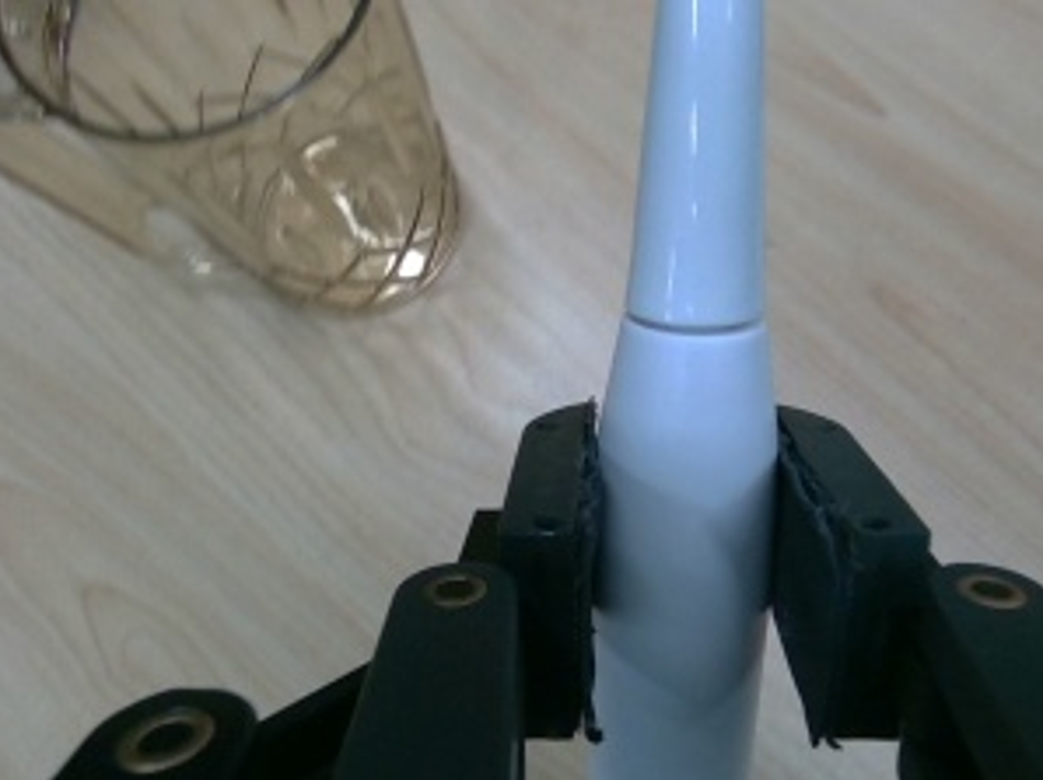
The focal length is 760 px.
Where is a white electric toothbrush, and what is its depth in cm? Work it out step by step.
Location: (691, 396)
Opposite edges: (603, 418), (775, 421)
Size in pixels = sqrt((775 - 603)^2 + (421 - 418)^2) = 172 px
Physical size: about 2.0 cm
Depth = focal length * physical size / size in pixels = 760 * 2.0 / 172 = 8.8 cm
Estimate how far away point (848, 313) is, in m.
0.24
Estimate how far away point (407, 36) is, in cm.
17.4
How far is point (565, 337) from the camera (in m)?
0.24
